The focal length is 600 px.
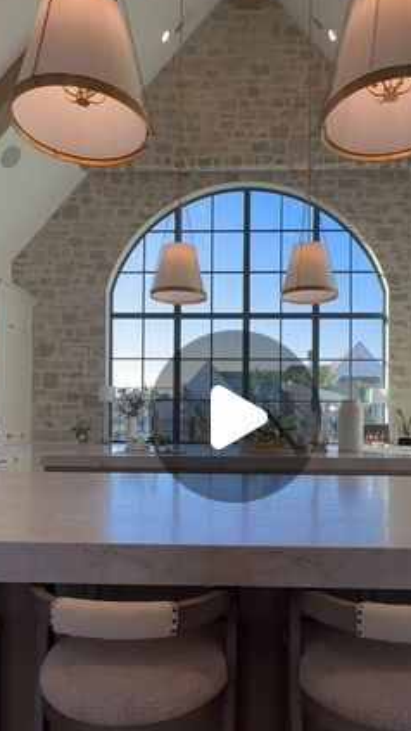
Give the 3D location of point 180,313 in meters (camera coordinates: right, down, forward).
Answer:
(-0.34, -0.71, 8.57)

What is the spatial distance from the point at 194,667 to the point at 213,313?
294 inches

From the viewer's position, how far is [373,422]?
7.93 metres

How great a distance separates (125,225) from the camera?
840 cm

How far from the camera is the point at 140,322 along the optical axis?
855 centimetres

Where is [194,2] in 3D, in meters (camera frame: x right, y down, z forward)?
(-0.12, -4.17, 7.36)

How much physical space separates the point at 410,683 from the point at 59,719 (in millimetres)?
669

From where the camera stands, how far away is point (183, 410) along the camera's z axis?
851 centimetres

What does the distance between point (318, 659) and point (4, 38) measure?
5593 millimetres

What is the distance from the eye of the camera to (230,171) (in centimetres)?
836

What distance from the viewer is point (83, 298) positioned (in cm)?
833

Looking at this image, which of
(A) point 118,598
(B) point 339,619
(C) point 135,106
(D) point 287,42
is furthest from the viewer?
(D) point 287,42

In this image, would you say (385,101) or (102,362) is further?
(102,362)

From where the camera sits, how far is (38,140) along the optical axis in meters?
2.11

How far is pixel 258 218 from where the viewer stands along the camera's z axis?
851 cm

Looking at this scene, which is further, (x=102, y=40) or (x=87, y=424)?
(x=87, y=424)

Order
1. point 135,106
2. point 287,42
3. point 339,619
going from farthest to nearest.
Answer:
1. point 287,42
2. point 135,106
3. point 339,619

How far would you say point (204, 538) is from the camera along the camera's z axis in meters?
1.17

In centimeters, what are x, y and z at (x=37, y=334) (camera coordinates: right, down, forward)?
(-225, -40, 825)

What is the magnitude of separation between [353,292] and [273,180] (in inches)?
73.2

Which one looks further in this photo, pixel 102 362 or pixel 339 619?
pixel 102 362

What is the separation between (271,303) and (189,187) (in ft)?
6.28

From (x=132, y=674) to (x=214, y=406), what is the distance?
4.08 m
